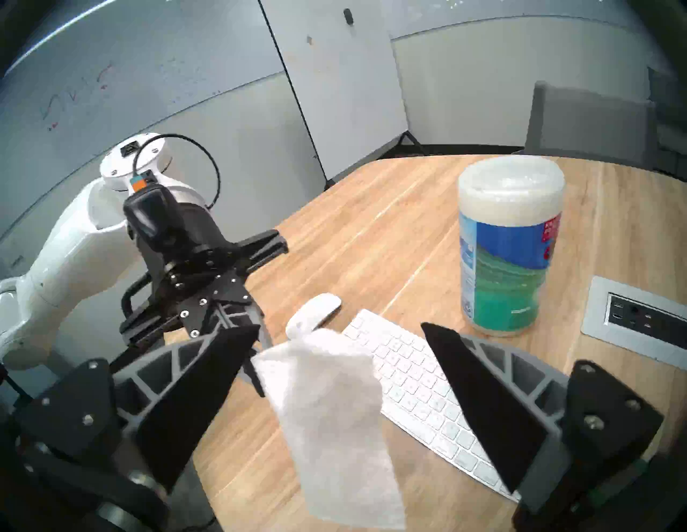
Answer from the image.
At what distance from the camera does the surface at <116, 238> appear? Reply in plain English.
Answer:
I'd say 24 cm.
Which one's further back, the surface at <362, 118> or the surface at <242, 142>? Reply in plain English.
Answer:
That's the surface at <362, 118>.
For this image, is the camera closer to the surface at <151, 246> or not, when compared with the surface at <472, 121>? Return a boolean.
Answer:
True
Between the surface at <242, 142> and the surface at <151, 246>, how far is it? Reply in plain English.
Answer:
I'd say 191 cm.
